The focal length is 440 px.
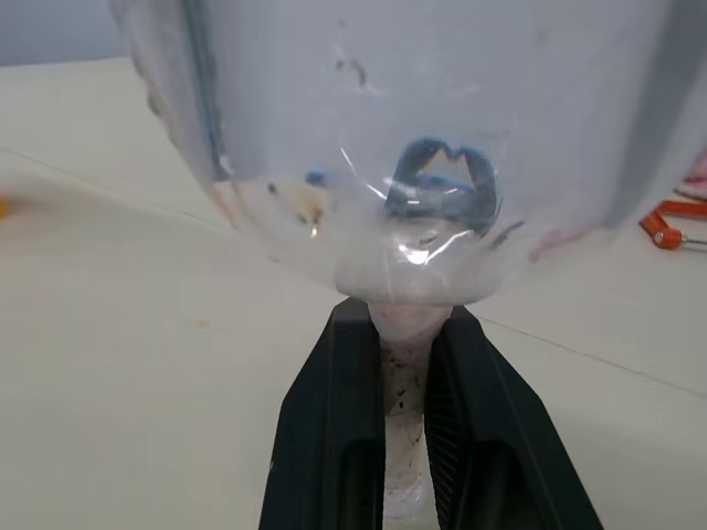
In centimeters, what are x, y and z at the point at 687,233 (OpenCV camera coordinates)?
(23.1, -2.1, 29.2)

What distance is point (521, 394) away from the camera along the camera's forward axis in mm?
65

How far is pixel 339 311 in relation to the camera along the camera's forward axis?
2.98 inches

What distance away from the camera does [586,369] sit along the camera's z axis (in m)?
0.179

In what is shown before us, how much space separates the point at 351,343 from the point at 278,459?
20 mm

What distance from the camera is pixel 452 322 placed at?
0.245 feet

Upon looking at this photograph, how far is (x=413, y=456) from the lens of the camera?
0.280ft

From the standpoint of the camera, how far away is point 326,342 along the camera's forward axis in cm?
7.1

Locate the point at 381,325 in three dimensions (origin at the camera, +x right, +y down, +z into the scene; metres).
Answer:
(0.006, 0.010, 0.072)

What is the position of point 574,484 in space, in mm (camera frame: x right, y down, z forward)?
(31, 30, 58)

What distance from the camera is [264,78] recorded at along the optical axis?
0.086 metres

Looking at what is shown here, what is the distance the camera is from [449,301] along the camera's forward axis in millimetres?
68

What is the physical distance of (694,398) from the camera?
172 millimetres
